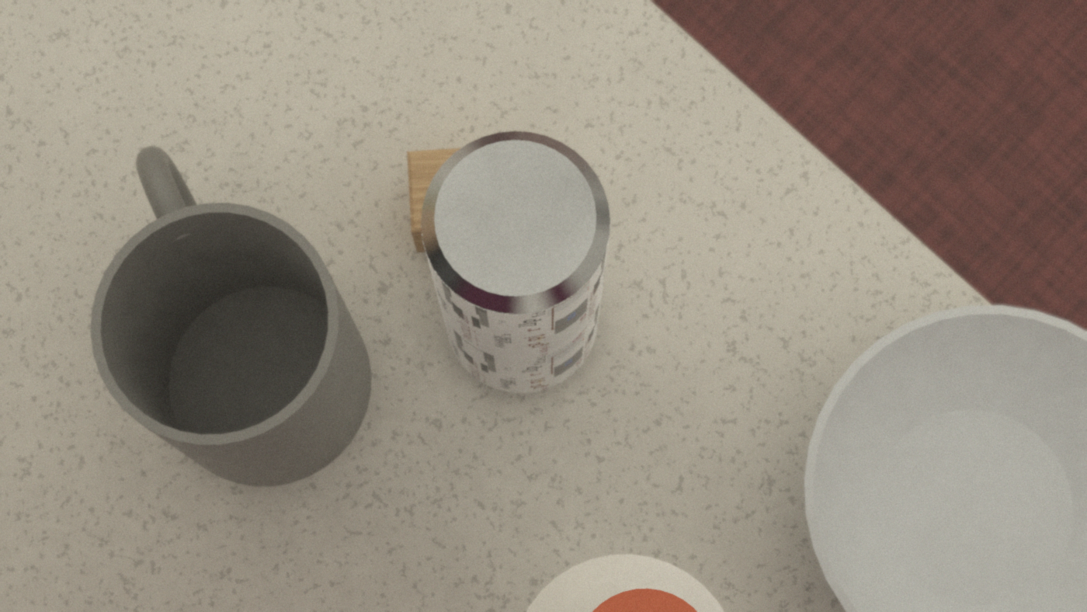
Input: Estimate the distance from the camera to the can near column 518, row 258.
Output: about 48.0cm
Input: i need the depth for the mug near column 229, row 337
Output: about 60.8cm
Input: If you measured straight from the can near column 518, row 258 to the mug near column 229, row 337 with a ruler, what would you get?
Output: about 16.6cm
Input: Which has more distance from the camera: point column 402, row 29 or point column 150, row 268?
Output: point column 402, row 29
